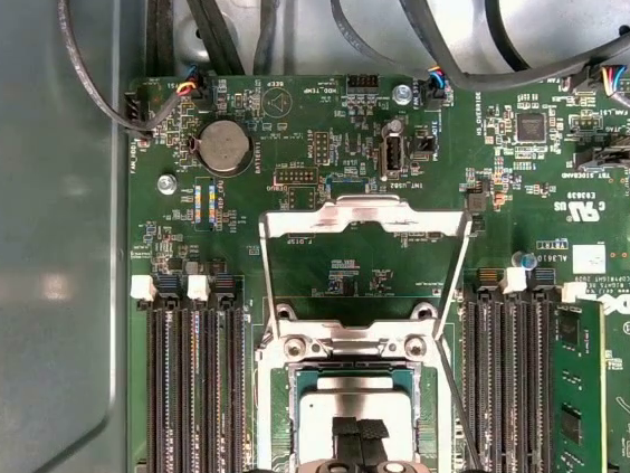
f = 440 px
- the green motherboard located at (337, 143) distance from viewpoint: 178 millimeters
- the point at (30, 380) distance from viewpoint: 123 millimeters
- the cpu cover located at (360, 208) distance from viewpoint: 122 millimeters
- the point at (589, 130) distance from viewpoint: 175 millimeters
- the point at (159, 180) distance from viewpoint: 178 millimeters
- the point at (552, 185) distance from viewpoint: 174 millimeters
